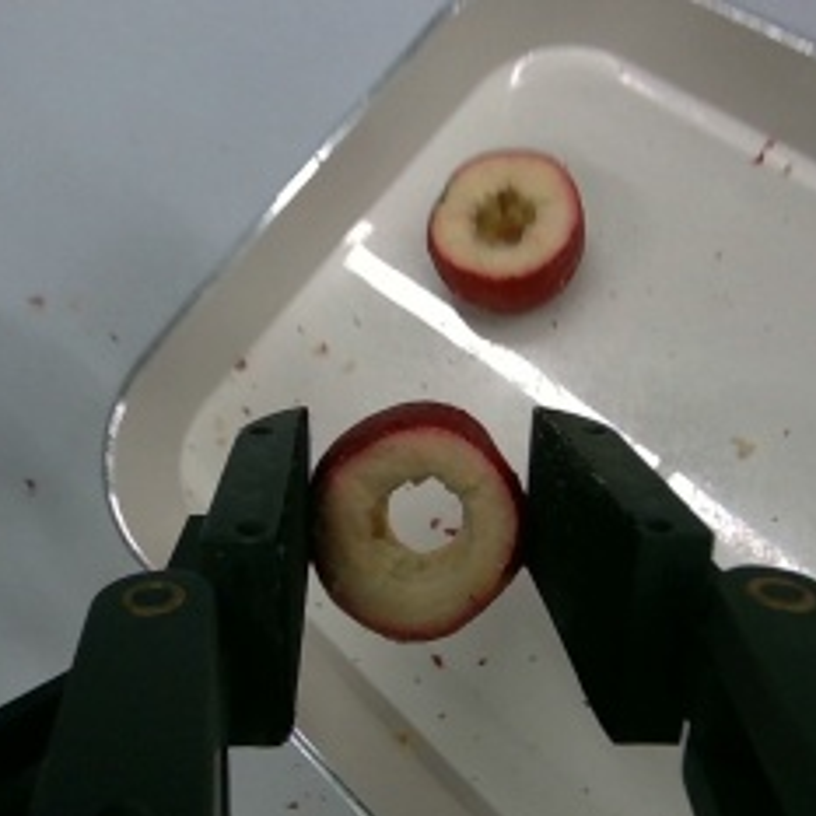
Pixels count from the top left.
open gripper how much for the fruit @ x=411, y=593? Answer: 2.2 centimetres
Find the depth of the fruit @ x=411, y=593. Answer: 8.1 centimetres
